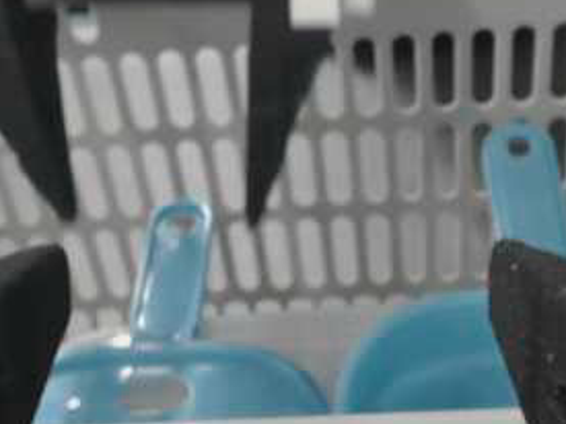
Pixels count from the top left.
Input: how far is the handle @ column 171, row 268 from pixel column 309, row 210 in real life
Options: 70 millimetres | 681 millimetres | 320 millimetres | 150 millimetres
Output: 70 millimetres
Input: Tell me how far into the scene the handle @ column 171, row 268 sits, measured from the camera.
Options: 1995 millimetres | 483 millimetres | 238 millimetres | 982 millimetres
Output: 483 millimetres
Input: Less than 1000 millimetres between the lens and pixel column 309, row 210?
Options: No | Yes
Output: Yes
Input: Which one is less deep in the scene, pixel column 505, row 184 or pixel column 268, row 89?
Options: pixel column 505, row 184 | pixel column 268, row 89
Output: pixel column 268, row 89
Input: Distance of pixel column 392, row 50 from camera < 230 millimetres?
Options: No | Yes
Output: No
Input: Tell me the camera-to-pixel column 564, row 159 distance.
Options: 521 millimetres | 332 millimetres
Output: 521 millimetres
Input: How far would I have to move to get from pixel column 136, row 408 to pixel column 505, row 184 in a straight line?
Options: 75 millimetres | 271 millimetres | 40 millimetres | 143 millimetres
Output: 143 millimetres
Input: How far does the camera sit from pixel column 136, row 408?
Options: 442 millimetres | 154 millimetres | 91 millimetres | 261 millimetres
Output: 442 millimetres
